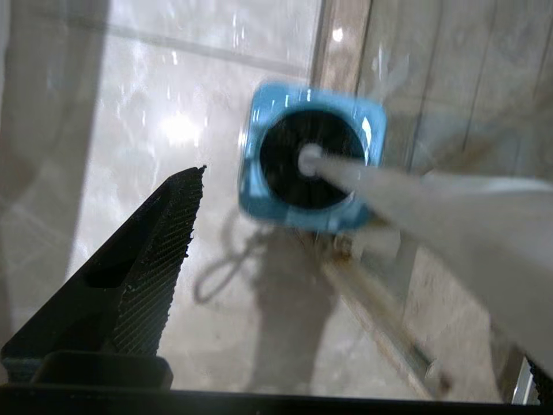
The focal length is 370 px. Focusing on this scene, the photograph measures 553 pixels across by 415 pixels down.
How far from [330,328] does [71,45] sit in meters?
0.446

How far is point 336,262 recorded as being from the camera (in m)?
0.404

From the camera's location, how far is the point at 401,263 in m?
0.261

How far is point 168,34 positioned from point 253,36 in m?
0.090

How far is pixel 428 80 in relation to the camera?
42.6 cm

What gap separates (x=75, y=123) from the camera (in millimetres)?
414

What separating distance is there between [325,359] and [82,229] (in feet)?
1.125

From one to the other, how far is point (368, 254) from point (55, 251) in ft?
1.144

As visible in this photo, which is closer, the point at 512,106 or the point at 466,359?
the point at 466,359

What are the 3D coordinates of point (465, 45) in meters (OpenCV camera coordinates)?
(0.225, -0.193, 0.424)

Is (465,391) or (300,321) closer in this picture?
(465,391)

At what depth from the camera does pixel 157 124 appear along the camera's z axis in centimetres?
42.0

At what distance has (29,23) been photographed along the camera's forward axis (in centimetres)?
39.3

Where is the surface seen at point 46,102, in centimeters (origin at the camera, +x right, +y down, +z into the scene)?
(-24.2, -11.0, 40.7)

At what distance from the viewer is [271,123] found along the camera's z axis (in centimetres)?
26.2

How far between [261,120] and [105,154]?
0.787 feet

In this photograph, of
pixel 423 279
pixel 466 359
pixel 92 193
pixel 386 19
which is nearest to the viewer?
pixel 466 359

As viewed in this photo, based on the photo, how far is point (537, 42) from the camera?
43.5 centimetres

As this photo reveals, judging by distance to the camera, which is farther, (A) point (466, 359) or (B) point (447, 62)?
(B) point (447, 62)

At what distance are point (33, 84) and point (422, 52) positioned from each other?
0.426 m

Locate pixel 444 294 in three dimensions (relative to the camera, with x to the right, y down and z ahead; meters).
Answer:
(0.097, 0.050, 0.207)

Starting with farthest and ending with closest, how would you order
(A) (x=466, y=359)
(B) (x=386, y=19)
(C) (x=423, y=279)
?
(B) (x=386, y=19), (C) (x=423, y=279), (A) (x=466, y=359)

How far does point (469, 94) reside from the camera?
0.436 m
